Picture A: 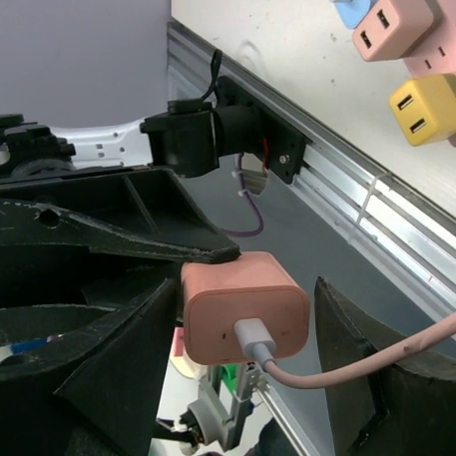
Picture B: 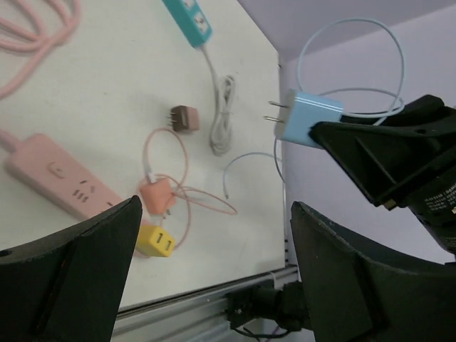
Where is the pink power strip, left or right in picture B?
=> left
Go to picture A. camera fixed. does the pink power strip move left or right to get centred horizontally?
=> left
